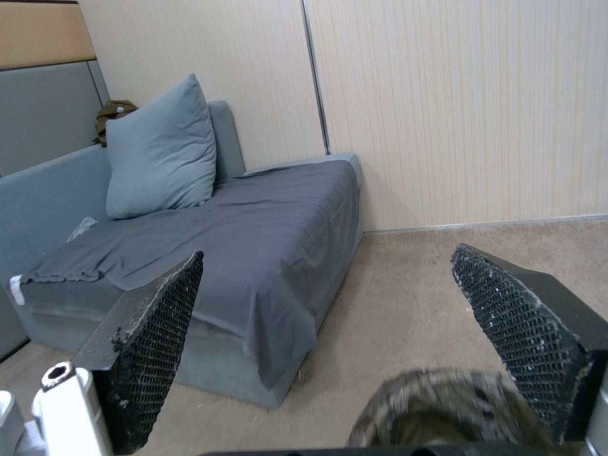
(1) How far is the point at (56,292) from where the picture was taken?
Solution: 1.01m.
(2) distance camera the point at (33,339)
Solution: Its depth is about 1.41m.
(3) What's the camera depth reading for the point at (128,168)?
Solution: About 1.36m from the camera.
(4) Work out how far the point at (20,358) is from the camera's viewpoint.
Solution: Close to 1.31m.
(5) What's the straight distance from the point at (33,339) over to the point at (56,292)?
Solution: It comes to 0.62m.
